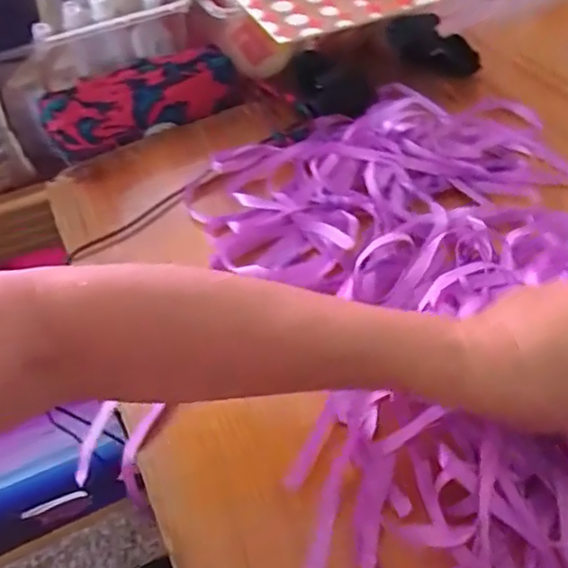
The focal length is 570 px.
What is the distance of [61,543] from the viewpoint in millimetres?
1091

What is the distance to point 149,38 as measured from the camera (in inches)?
23.99

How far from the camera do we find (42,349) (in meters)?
0.270

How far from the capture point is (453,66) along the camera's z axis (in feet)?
1.929

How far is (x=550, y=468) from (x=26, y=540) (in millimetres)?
1021

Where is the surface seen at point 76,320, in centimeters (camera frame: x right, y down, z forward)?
(-9.3, 1.6, 27.2)

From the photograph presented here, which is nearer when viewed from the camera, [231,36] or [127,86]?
[127,86]

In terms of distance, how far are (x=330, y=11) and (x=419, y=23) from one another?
0.457 feet

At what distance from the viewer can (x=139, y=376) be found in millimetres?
285

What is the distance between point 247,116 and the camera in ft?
1.930

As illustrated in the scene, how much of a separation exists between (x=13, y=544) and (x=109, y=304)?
37.05 inches

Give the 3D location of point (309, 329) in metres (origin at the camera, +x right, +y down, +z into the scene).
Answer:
(0.012, 0.021, 0.273)

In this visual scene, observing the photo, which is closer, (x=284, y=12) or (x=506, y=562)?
(x=506, y=562)

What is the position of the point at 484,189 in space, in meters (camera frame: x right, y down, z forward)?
(0.170, -0.080, 0.467)

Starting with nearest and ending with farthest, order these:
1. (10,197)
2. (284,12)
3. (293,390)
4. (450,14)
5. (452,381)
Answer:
(452,381) → (293,390) → (284,12) → (10,197) → (450,14)

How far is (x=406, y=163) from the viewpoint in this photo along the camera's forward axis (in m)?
0.463

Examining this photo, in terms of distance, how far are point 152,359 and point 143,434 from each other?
111 mm

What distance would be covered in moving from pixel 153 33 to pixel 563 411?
547 millimetres

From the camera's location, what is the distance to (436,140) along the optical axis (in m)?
0.478

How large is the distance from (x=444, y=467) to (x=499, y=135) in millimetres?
305

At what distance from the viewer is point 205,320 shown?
10.83 inches

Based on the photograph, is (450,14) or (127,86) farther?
(450,14)

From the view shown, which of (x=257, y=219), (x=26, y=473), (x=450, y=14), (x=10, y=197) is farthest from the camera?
(x=26, y=473)
